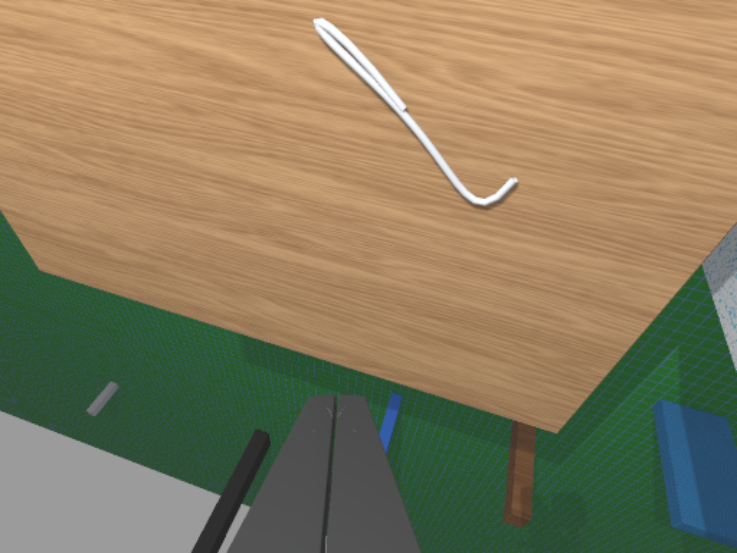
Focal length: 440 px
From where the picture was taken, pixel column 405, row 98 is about 33 centimeters away.
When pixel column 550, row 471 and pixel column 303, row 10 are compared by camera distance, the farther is pixel column 550, row 471.
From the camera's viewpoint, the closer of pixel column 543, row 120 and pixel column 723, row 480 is pixel column 543, row 120.
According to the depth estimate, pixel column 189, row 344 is 234 centimeters from the camera.
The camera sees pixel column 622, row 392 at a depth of 156 centimeters.
